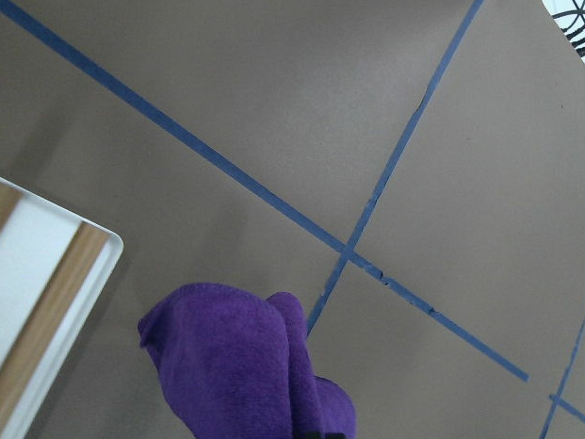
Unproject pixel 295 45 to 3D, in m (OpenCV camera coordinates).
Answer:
(0.002, -0.153, 0.387)

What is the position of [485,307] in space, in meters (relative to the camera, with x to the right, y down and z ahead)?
(0.224, 0.102, 0.508)

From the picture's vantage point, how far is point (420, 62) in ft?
1.48

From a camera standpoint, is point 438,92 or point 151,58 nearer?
point 151,58

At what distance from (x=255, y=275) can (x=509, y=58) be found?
1.293 feet

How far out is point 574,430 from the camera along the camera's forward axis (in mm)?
597

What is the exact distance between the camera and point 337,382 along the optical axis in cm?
41.8

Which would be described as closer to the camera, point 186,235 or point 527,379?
point 186,235

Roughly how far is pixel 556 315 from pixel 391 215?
0.30 meters

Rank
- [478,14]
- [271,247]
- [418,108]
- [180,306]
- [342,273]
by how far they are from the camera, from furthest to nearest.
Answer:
[478,14] > [418,108] > [342,273] > [271,247] > [180,306]

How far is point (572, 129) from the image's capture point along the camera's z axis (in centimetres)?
57.3

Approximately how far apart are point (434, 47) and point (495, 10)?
0.11 m

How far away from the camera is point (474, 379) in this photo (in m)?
0.50

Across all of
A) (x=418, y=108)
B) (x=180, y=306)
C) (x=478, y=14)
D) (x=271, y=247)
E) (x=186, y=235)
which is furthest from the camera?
(x=478, y=14)

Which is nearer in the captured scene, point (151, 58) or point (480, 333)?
point (151, 58)

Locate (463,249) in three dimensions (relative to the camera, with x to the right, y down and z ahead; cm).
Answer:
(19.0, 3.3, 48.9)

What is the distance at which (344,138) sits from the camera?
1.356 ft

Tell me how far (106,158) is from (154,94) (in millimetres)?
61

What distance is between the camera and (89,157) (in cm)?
31.6

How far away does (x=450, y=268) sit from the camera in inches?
18.95

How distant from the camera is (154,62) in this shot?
1.096 ft

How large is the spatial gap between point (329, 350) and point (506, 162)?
307mm

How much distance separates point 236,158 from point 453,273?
0.905 ft
